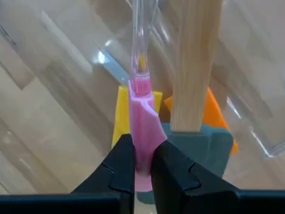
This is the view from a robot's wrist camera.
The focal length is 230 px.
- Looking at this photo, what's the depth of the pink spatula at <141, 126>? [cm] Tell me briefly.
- Depth: 9.6 cm.
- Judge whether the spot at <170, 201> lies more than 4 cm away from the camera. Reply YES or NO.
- YES.
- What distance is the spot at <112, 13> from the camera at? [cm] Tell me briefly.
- 16.4 cm from the camera.
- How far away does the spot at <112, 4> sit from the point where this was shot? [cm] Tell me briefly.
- The camera is 16.3 cm from the spot at <112, 4>.
